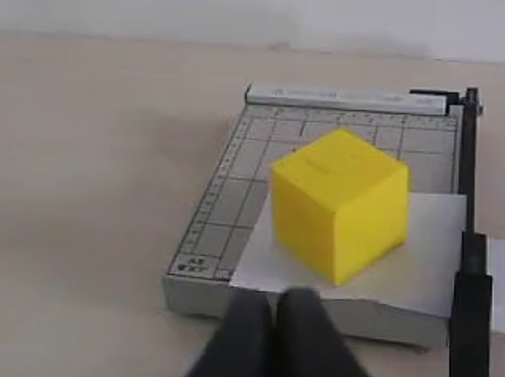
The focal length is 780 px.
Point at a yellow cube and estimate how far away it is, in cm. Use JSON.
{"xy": [340, 191], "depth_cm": 45.7}
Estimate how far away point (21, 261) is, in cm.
57.1
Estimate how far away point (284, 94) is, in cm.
65.0
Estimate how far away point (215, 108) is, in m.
0.719
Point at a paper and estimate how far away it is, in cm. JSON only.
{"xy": [414, 279], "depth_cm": 47.7}
